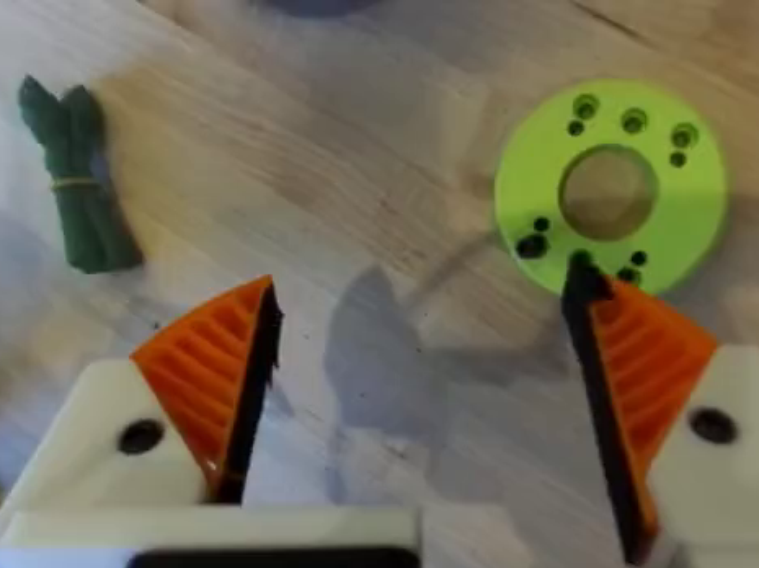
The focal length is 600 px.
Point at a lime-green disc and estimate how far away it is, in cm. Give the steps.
Location: (611, 185)
Edge pixels: (495, 186), (725, 186)
Span in pixels = 725 − 495 = 230 px
Real span ≈ 9.0 cm
Depth = focal length × real span ÷ span in pixels = 600 × 9.0 ÷ 230 = 23.5 cm
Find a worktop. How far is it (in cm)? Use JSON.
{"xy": [369, 213], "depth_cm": 28.7}
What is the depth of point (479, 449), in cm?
27.6
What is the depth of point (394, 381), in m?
0.285
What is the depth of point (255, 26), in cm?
30.0
